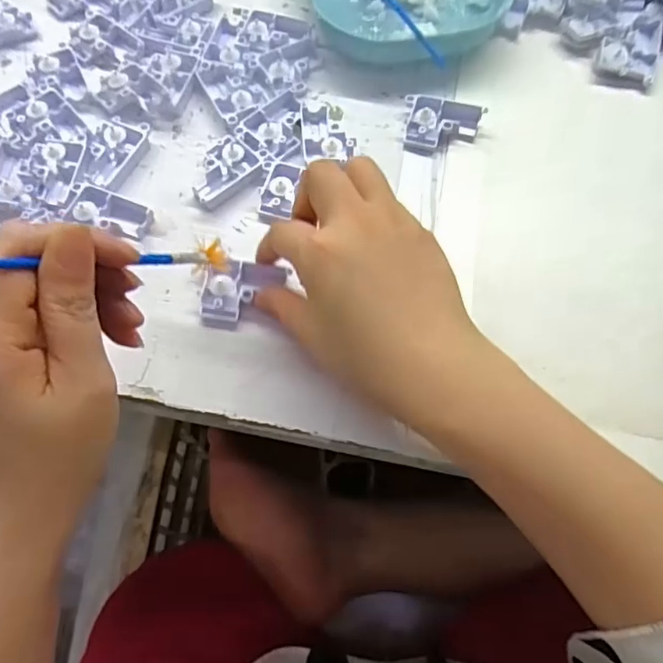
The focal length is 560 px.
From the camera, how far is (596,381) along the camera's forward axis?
1.025ft

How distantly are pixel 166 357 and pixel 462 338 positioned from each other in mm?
164

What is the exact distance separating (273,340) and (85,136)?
0.183 metres

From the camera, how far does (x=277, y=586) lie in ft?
1.601

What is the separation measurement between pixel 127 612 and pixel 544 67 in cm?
53.2

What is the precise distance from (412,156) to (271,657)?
362 millimetres

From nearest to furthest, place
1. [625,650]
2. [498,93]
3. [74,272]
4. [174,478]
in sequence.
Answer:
[74,272] < [625,650] < [498,93] < [174,478]

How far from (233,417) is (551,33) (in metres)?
0.357

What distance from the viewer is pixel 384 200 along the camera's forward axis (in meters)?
0.261

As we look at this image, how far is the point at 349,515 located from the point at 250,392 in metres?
0.247

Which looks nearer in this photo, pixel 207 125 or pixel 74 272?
pixel 74 272

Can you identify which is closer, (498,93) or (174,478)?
(498,93)

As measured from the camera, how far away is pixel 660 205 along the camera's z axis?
356 mm

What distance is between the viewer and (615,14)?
15.94 inches

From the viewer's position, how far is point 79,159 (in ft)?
1.146

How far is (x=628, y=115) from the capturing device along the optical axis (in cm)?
38.4

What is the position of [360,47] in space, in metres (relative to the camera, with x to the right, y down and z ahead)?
(0.021, -0.204, 0.404)

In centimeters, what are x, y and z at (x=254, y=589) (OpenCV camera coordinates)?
(-6.6, 22.2, 48.3)

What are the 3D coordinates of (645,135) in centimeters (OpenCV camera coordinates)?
(21.1, -13.2, 37.6)

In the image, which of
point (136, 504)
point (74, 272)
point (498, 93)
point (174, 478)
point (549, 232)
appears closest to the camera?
point (74, 272)

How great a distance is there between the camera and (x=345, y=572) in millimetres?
485

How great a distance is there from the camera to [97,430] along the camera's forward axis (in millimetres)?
215
